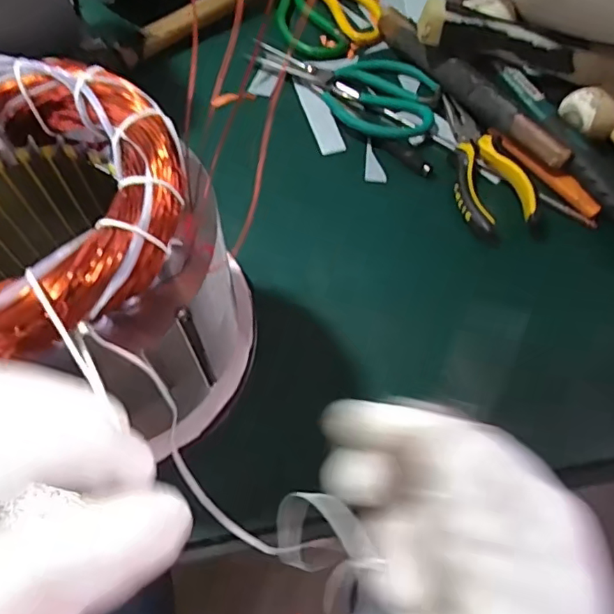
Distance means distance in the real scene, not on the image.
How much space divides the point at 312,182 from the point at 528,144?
0.182 metres

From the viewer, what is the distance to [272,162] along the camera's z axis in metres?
0.451

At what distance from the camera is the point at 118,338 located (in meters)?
0.227

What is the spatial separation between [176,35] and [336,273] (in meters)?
0.290

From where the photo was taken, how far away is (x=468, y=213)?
41.8 cm

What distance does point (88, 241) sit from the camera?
7.51 inches

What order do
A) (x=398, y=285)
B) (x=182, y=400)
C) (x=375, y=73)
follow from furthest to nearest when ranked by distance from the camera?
(x=375, y=73) → (x=398, y=285) → (x=182, y=400)

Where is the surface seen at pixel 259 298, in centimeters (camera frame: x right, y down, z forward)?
(-3.6, -0.6, 40.3)

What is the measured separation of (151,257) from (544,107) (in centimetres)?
39.5

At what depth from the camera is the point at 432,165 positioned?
44.6 cm

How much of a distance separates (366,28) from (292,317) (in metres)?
0.324

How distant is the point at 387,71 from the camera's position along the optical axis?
20.15 inches

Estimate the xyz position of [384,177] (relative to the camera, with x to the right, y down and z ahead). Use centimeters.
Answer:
(6.6, -10.9, 44.8)

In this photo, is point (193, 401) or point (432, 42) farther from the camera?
point (432, 42)

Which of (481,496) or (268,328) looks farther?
(268,328)

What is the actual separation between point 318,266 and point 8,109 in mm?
235

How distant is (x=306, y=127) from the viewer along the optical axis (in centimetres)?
47.2

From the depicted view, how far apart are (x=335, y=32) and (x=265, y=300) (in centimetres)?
29.8

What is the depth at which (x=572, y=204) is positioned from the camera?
0.432 metres

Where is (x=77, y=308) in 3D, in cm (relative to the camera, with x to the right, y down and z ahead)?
(-8.0, 0.1, 18.5)

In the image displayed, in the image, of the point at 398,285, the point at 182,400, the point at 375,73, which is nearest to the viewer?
the point at 182,400

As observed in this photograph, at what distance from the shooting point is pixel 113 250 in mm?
190

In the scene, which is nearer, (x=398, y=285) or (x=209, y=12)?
(x=398, y=285)
